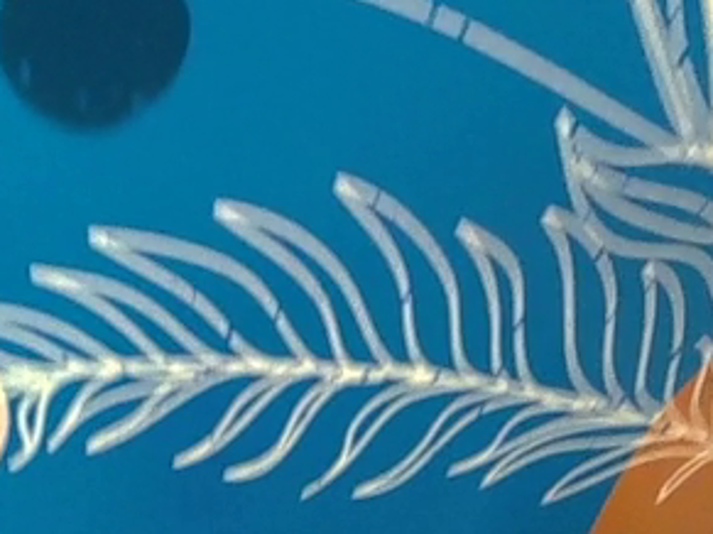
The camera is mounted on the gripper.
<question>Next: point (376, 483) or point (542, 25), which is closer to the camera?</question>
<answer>Point (542, 25)</answer>
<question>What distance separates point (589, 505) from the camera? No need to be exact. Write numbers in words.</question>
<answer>Two hundred eighty-four millimetres</answer>
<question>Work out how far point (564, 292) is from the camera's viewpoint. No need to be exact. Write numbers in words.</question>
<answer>Two hundred forty-six millimetres</answer>
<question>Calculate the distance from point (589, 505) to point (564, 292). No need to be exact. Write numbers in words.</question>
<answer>Seventy-seven millimetres</answer>
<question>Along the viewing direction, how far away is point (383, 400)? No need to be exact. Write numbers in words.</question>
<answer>Two hundred forty millimetres</answer>
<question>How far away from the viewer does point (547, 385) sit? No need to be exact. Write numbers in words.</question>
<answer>Two hundred fifty-eight millimetres</answer>
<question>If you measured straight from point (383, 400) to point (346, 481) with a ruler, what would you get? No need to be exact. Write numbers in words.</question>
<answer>Twenty-five millimetres</answer>
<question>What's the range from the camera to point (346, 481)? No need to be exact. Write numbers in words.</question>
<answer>Two hundred forty-eight millimetres</answer>
